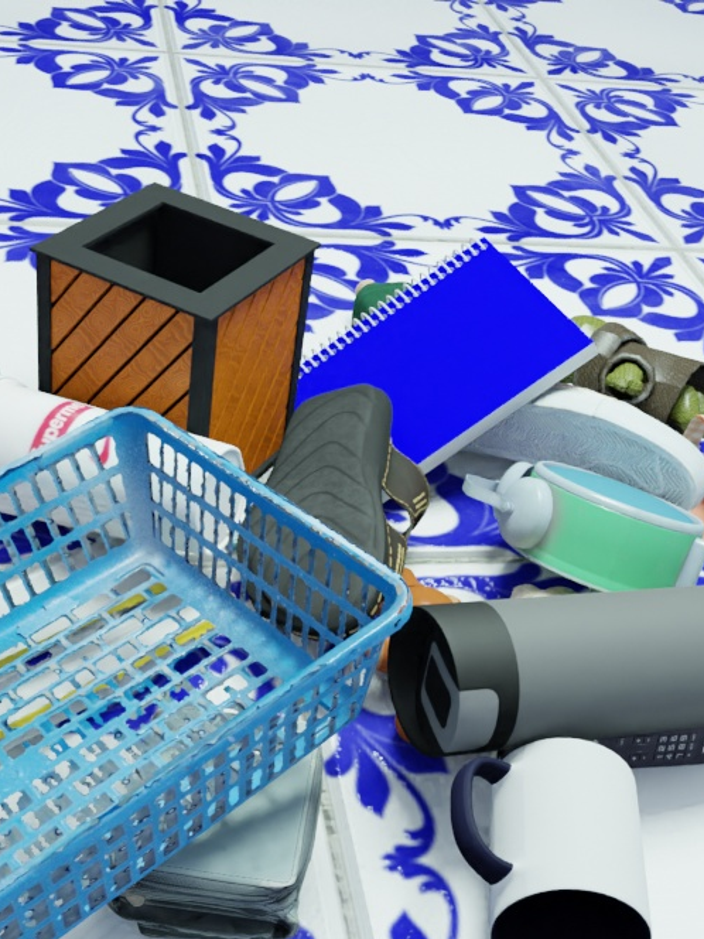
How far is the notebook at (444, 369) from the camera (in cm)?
98.8
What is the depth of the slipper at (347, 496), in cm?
87.0
